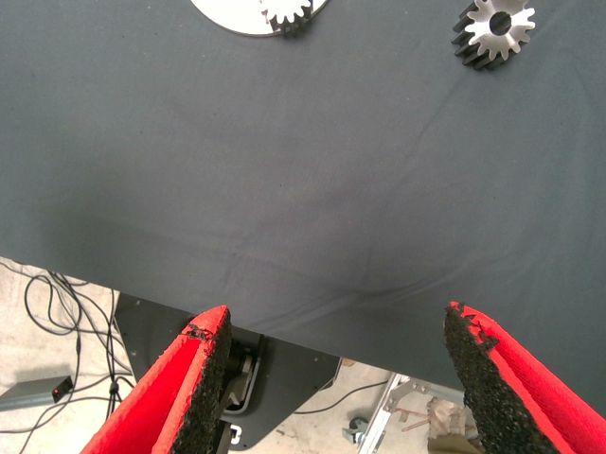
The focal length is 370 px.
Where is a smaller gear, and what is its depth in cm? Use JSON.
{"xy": [493, 27], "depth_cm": 28.8}
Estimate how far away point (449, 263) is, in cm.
32.7
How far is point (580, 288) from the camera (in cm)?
33.3
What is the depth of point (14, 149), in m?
0.306
